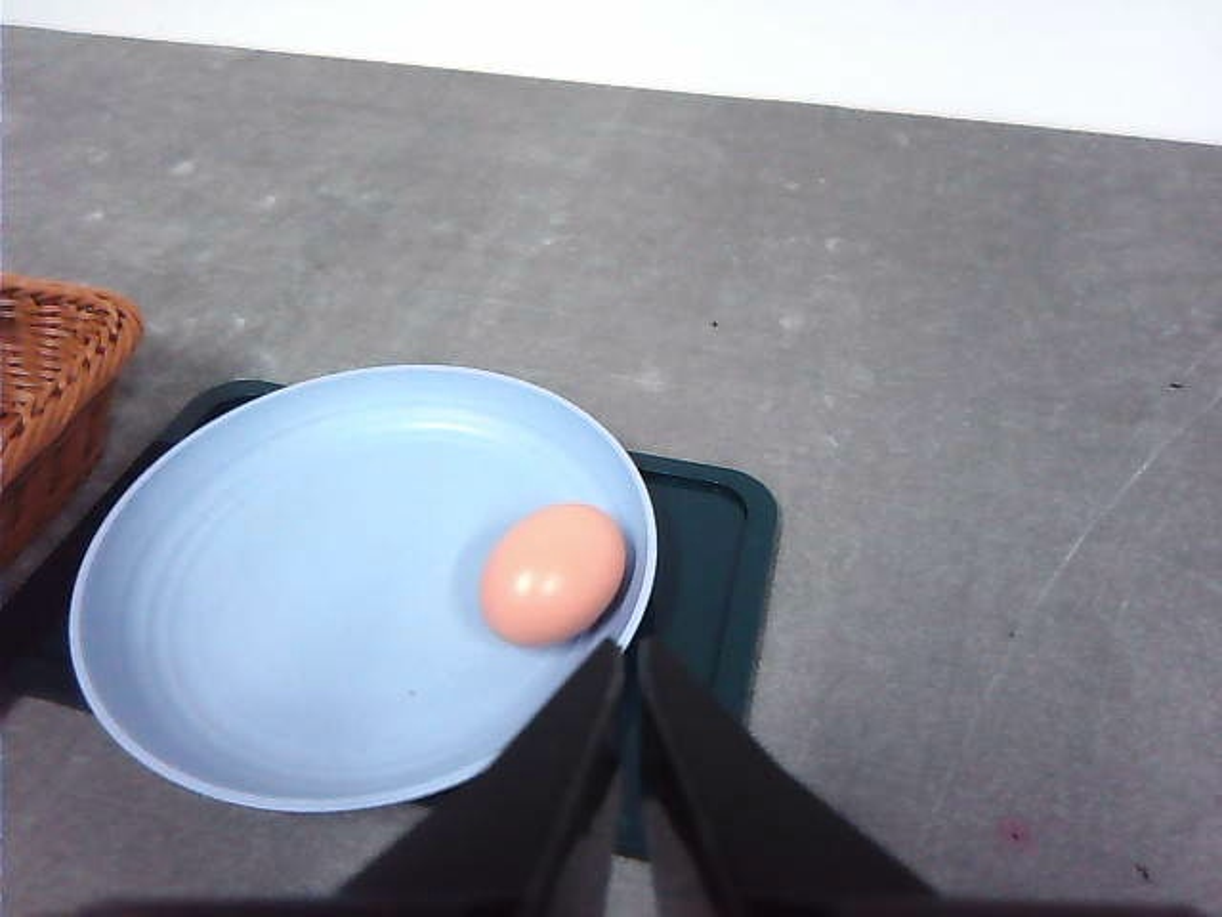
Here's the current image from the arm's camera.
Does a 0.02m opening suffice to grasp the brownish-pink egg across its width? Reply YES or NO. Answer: NO.
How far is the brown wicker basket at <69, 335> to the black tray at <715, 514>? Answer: 0.284m.
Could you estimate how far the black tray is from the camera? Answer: 0.358m.
